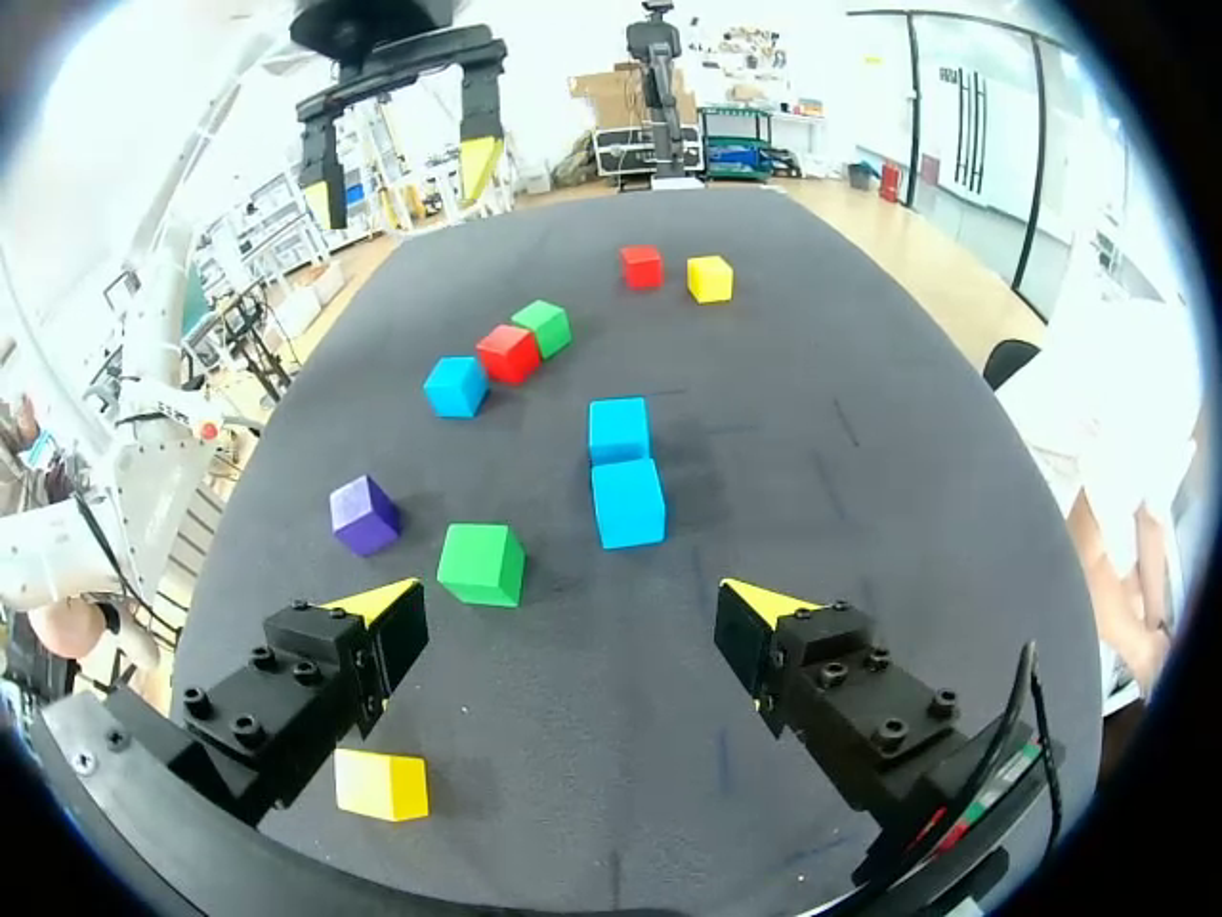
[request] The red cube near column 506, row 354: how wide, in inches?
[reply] 1.7 inches
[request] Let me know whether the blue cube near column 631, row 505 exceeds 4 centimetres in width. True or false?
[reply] false
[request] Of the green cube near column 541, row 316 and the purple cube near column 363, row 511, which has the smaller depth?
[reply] the purple cube
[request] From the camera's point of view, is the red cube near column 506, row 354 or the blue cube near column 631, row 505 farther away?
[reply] the red cube
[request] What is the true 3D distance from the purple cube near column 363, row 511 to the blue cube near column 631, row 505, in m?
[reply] 0.139 metres
